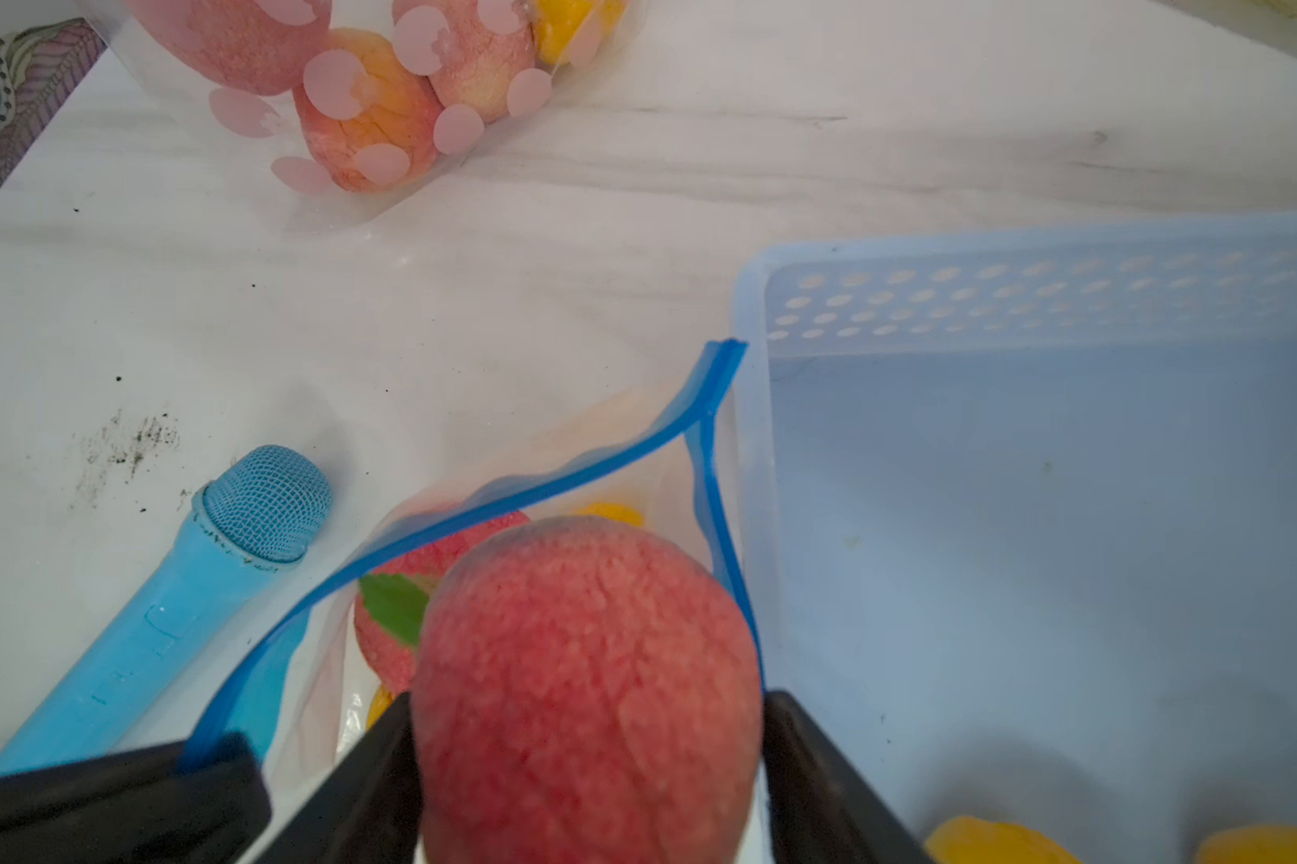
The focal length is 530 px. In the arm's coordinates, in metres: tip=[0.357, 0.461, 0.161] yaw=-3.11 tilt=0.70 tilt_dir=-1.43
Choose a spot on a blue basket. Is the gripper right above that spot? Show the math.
Blue basket: pixel (1039, 544)
Spot straight below the gripper: (593, 727)
Gap right in the picture: about 0.172 m
Gap up in the picture: about 0.035 m
Picture right, in the arm's axes = (cos(yaw), sin(yaw)) = (cos(-3.11), sin(-3.11)) = (-1.000, -0.032)
Picture up, in the arm's axes = (-sin(yaw), cos(yaw)) = (0.032, -1.000)
Move = gap right * picture right + gap up * picture up = 0.172 * (-1.000, -0.032) + 0.035 * (0.032, -1.000) = (-0.171, -0.041) m
New position = tip + move = (0.357, 0.461) + (-0.171, -0.041) = (0.186, 0.420) m
Distance to move = sqrt((-0.171)^2 + (-0.041)^2) = 0.176 m
Lined up (within 0.02 m)? 0.176 >= 0.02, so no
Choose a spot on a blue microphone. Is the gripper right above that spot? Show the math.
Blue microphone: pixel (209, 577)
Spot straight below the gripper: (593, 727)
Gap right in the picture: about -0.161 m
Gap up in the picture: about 0.020 m
Picture right, in the arm's axes = (cos(yaw), sin(yaw)) = (cos(-3.11), sin(-3.11)) = (-1.000, -0.032)
Picture up, in the arm's axes = (-sin(yaw), cos(yaw)) = (0.032, -1.000)
Move = gap right * picture right + gap up * picture up = -0.161 * (-1.000, -0.032) + 0.020 * (0.032, -1.000) = (0.162, -0.015) m
New position = tip + move = (0.357, 0.461) + (0.162, -0.015) = (0.519, 0.446) m
Distance to move = sqrt(0.162^2 + (-0.015)^2) = 0.163 m
Lined up (within 0.02 m)? 0.163 >= 0.02, so no
